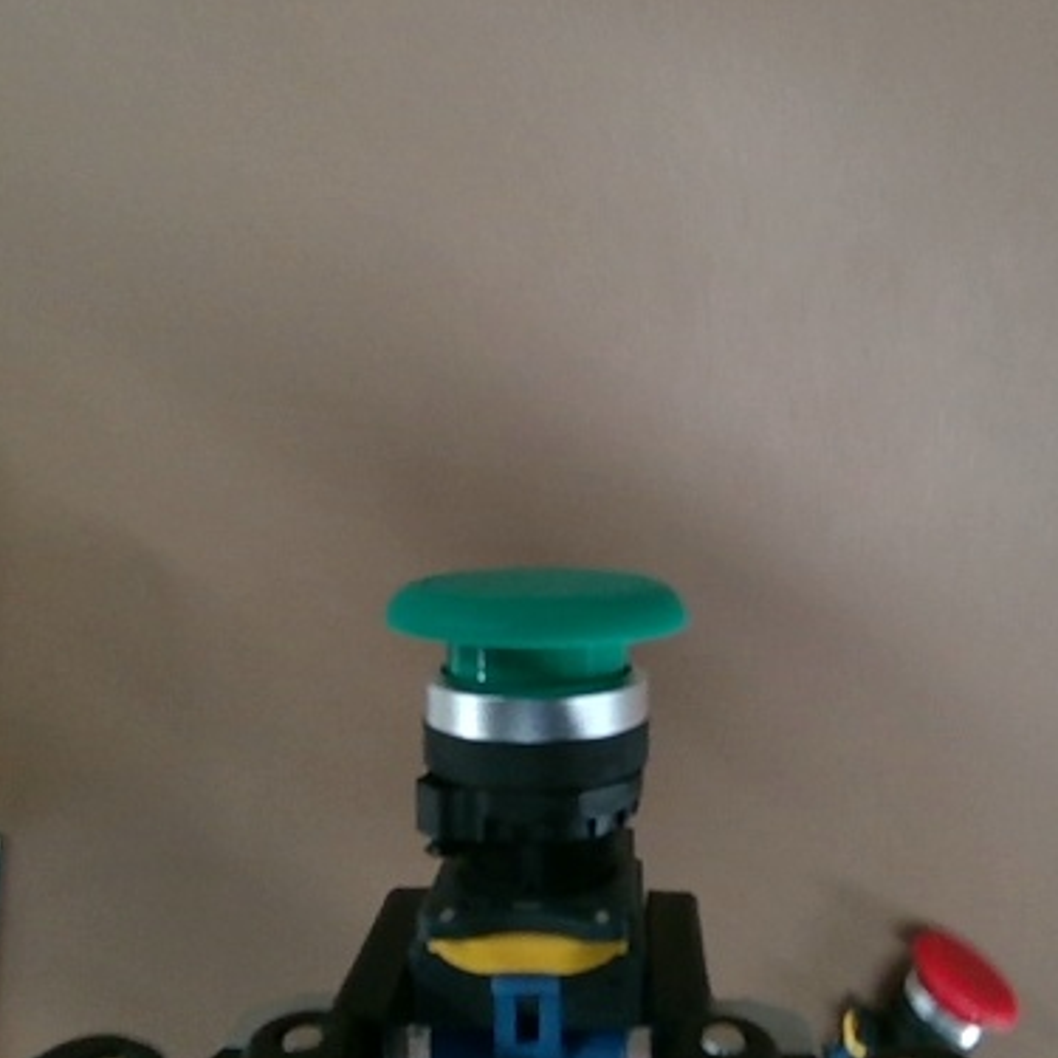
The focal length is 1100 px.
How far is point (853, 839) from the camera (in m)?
0.37
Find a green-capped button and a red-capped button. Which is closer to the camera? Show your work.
Green-capped button: at (529, 630), depth ≈ 13.3 cm
Red-capped button: at (960, 980), depth ≈ 35.0 cm
Compare the depths: 13.3 < 35.0
Answer: green-capped button
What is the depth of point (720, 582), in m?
0.36
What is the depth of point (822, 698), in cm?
36.4
